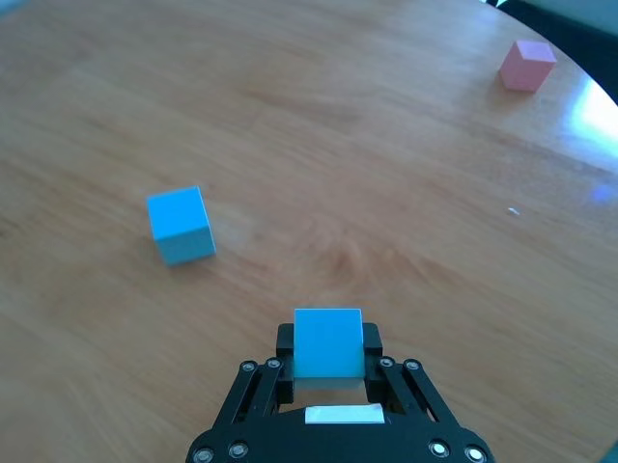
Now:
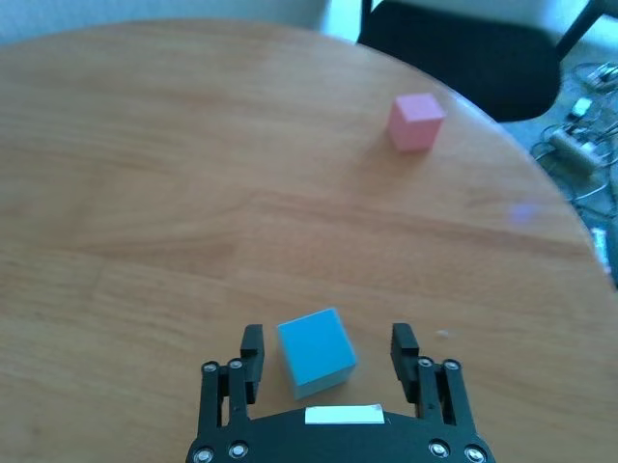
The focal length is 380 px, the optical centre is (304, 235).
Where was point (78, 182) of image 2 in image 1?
[250, 53]
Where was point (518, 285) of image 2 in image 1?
[585, 199]
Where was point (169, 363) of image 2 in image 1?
[303, 173]
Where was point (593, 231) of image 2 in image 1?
out of view
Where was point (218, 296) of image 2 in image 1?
[344, 145]
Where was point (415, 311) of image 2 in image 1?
[493, 192]
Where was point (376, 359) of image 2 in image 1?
[455, 211]
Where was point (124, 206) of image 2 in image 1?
[281, 75]
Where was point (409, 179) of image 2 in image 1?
[510, 109]
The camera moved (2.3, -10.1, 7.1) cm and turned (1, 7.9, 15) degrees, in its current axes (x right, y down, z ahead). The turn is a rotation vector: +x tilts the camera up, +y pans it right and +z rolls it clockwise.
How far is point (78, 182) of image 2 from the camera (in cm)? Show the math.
In image 1: (250, 53)
Lens distortion: small
Corrected for the turn = (250, 53) rotated by (-1, -7.9, -15) degrees = (150, 82)
Parallax in y = 82 − 182 = -100 px
Pixels from centre = 82 − 235 = -153 px
Depth = (focal length × move down − pixels from centre × move ahead) ÷ parallax = (380 × (-10.1) − (-153) × 7.1) ÷ (-100) = (-3838 − (-1086.3)) ÷ (-100) = -2751.7 ÷ (-100) = 27.5 cm
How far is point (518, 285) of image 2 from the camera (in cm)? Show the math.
In image 1: (585, 199)
Lens distortion: small
Corrected for the turn = (585, 199) rotated by (-1, -7.9, -15) degrees = (495, 149)
Parallax in y = 149 − 285 = -136 px
Pixels from centre = 149 − 235 = -86 px
Depth = (focal length × move down − pixels from centre × move ahead) ÷ parallax = (380 × (-10.1) − (-86) × 7.1) ÷ (-136) = (-3838 − (-610.6)) ÷ (-136) = -3227.4 ÷ (-136) = 23.7 cm
